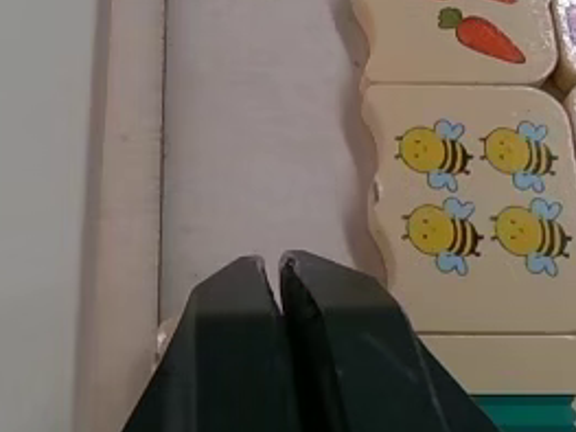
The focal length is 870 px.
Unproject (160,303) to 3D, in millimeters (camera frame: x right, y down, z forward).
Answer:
(-16, 11, 109)

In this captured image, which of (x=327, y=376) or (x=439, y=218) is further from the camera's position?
(x=439, y=218)

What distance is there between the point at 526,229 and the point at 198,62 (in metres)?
0.051

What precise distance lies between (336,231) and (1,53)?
0.184 ft

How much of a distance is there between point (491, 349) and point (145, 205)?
1.87 inches

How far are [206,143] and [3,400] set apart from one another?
4.4 cm

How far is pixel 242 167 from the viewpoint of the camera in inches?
4.69

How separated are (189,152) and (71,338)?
0.100 ft

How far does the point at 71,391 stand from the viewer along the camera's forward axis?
104 mm

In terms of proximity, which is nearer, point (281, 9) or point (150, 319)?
point (150, 319)

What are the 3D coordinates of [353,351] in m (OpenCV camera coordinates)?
(0.005, 0.011, 0.074)

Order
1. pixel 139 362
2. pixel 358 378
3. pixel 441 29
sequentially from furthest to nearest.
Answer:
pixel 441 29
pixel 139 362
pixel 358 378

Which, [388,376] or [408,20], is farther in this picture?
[408,20]

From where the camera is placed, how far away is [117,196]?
4.53 inches

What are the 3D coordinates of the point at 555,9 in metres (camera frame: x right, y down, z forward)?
(0.039, -0.030, 0.132)

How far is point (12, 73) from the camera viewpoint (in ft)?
0.404

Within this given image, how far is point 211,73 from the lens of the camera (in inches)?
4.94

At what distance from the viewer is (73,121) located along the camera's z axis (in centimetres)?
12.0

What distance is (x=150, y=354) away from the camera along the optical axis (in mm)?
106

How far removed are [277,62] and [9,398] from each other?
0.060 meters

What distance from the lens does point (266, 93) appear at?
0.409 ft

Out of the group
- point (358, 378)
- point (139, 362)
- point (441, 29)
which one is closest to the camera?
point (358, 378)

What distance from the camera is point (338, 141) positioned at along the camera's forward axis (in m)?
0.122
